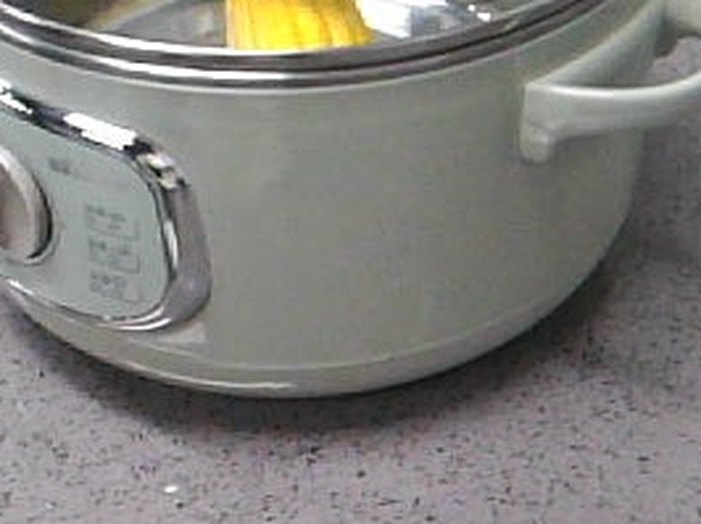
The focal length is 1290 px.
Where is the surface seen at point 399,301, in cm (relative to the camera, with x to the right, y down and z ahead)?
(1.4, 1.2, 38.0)

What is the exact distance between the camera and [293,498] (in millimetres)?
398

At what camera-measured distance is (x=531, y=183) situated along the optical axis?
0.375 meters

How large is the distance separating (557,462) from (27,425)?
6.78 inches

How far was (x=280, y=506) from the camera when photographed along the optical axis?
1.300 ft

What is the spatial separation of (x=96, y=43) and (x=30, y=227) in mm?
61

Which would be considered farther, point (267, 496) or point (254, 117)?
point (267, 496)

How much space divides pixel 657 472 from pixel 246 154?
169 millimetres

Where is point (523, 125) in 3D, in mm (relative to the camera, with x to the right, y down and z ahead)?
(46, -37, 357)

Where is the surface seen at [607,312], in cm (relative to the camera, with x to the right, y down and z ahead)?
(9.0, 1.8, 46.4)

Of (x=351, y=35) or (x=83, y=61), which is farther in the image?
(x=351, y=35)

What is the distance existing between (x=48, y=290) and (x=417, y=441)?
127 millimetres

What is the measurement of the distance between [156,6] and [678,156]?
21.6 centimetres

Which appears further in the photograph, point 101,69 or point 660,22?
point 660,22

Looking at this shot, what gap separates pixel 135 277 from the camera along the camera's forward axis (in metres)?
0.365

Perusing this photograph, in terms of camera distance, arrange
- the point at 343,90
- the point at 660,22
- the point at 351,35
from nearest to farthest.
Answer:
1. the point at 343,90
2. the point at 660,22
3. the point at 351,35

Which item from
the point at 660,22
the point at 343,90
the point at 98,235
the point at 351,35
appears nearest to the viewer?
the point at 343,90

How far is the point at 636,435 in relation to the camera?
1.377 feet

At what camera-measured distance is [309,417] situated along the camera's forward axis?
424 mm

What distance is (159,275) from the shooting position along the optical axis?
0.362 meters

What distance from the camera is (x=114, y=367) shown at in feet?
1.449

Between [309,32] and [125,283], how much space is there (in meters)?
0.108

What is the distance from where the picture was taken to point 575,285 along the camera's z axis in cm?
43.7
